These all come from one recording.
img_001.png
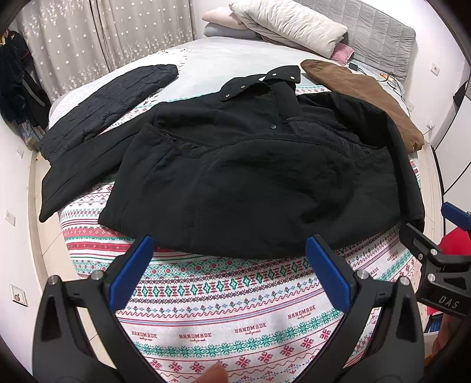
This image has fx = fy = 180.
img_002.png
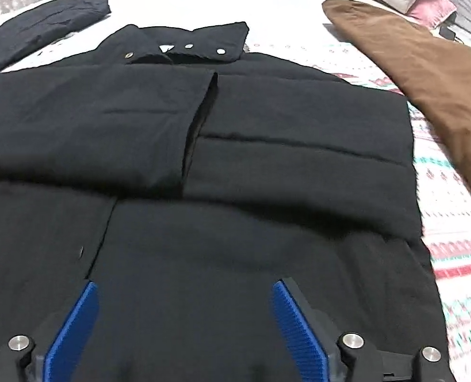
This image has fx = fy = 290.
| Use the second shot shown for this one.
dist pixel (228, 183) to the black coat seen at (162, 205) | 58 mm |
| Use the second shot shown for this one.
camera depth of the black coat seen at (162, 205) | 237 mm |
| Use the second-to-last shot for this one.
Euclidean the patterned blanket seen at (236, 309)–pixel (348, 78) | 874 mm |
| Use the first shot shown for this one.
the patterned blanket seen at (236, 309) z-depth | 177 mm |
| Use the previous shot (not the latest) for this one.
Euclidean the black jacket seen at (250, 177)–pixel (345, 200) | 137 mm |
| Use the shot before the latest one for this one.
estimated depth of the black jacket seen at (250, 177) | 190 mm |
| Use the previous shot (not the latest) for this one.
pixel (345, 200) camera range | 206 mm |
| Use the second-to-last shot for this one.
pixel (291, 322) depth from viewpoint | 162 mm |
